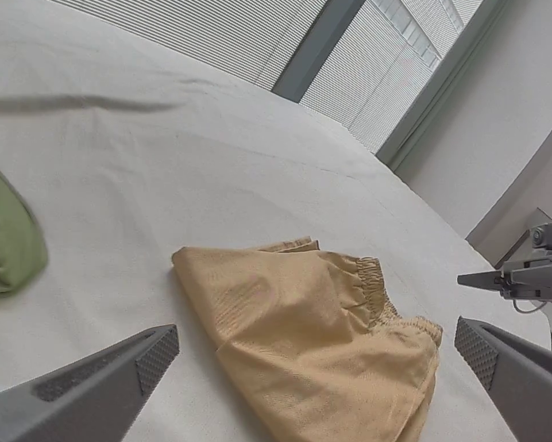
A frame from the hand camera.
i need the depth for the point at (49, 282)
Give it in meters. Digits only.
0.203
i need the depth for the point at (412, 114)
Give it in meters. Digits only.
1.809
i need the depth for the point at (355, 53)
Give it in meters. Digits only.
1.410
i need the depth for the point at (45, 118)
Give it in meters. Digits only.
0.312
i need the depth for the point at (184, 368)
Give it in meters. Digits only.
0.218
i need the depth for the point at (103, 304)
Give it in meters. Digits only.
0.218
